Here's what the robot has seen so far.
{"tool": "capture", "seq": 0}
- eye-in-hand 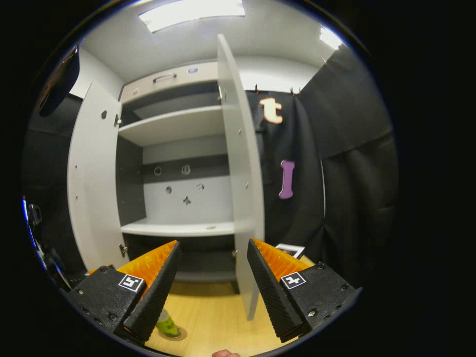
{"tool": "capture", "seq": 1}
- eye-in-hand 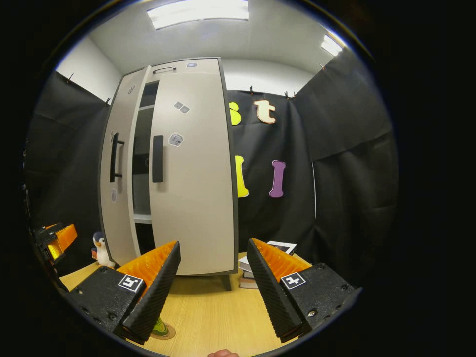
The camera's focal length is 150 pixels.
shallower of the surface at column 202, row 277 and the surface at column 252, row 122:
The surface at column 202, row 277
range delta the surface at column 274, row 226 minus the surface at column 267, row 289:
92.5 centimeters
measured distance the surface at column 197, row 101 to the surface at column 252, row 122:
63.0 centimeters
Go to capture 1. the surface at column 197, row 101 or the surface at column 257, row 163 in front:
The surface at column 197, row 101
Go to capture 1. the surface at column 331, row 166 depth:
87.9 centimeters
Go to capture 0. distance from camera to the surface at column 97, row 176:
34.2 centimeters
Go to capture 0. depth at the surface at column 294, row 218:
100.5 centimeters
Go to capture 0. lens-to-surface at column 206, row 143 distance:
74.8 centimeters
